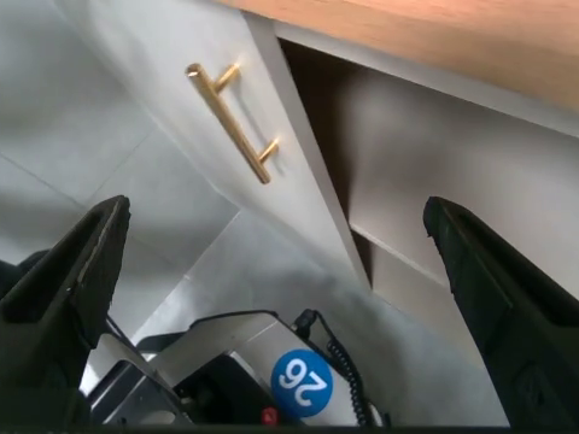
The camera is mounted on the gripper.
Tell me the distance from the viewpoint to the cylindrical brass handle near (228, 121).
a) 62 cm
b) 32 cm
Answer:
b
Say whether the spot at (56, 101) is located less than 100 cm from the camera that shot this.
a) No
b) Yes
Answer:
b
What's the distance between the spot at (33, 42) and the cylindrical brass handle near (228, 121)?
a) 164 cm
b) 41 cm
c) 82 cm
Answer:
b
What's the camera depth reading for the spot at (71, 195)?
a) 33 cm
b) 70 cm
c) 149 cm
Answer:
b
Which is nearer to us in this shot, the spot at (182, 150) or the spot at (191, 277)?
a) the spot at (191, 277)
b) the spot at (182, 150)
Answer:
b
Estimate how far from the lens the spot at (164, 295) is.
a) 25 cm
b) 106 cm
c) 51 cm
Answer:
b
